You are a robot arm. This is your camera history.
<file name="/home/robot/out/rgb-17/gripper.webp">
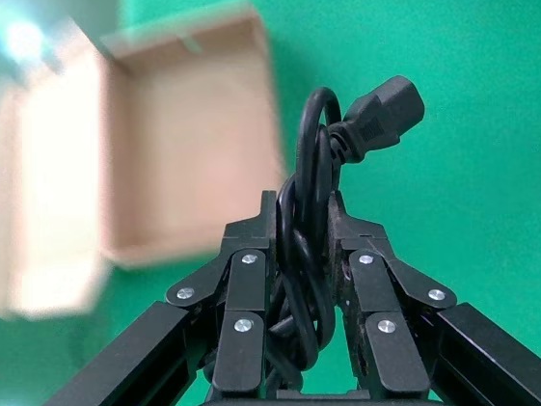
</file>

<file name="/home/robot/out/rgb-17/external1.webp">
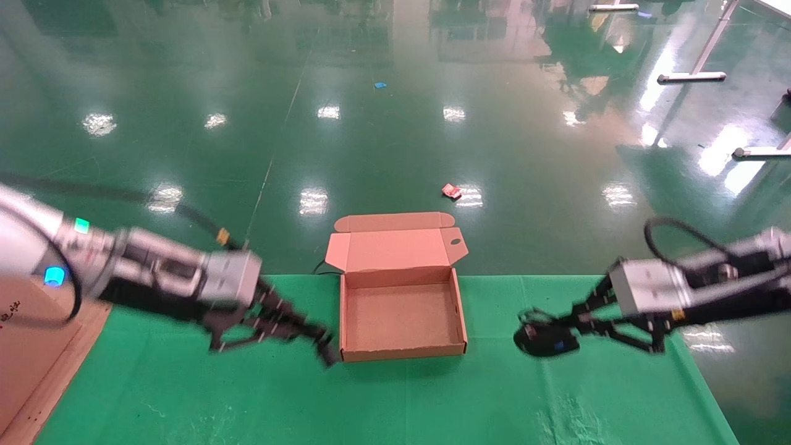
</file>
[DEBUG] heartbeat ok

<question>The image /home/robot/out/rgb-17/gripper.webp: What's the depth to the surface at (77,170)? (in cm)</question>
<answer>49.4 cm</answer>
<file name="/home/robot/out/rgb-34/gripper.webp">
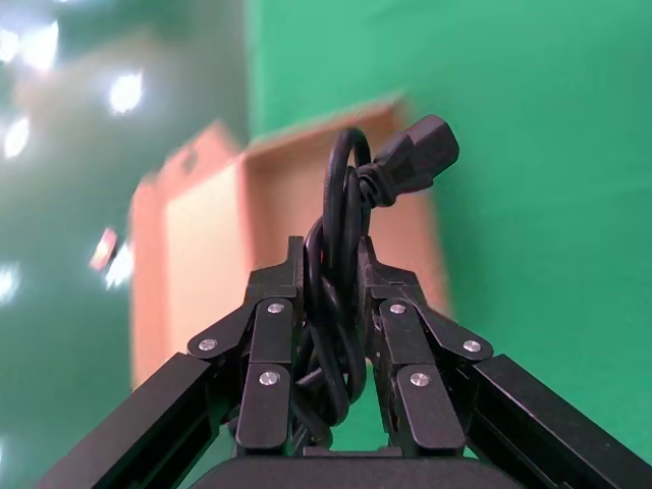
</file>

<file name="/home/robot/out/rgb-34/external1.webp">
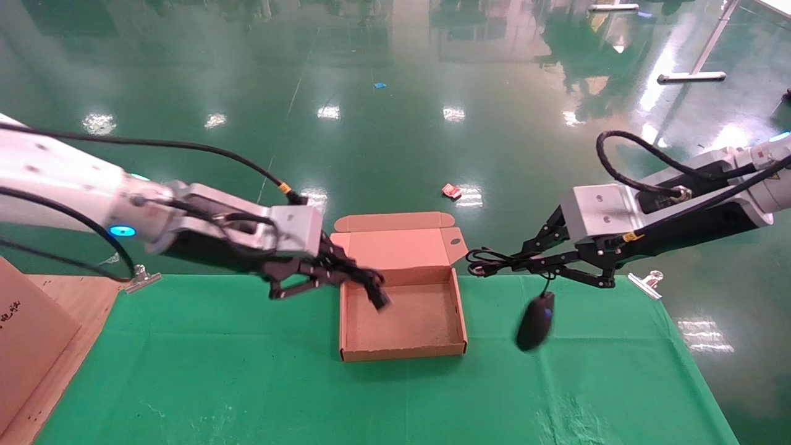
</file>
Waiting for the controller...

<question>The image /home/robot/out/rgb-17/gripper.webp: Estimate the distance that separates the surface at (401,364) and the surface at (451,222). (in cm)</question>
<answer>32.7 cm</answer>
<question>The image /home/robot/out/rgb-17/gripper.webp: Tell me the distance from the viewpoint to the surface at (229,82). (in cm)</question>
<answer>46.3 cm</answer>
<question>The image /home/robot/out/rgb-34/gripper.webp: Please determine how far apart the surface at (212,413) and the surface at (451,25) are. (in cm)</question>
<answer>44.6 cm</answer>
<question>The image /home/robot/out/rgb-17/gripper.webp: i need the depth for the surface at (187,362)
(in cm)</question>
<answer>10.3 cm</answer>
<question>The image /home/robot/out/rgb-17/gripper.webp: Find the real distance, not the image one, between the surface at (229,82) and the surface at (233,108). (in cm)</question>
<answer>3.2 cm</answer>
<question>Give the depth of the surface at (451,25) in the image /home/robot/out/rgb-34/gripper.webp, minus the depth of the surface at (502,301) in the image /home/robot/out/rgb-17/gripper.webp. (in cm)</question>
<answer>8.3 cm</answer>
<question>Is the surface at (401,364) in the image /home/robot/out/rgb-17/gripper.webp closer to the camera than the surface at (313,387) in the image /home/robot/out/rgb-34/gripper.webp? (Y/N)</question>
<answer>Y</answer>
